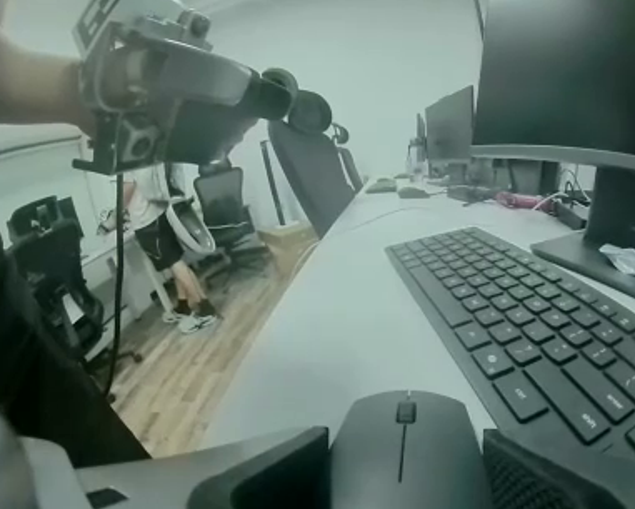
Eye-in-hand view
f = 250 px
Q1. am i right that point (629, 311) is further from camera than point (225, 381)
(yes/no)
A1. No

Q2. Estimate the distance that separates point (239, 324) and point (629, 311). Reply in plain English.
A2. Just about 75.8 in.

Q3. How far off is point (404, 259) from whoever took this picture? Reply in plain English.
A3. Close to 10.5 in.

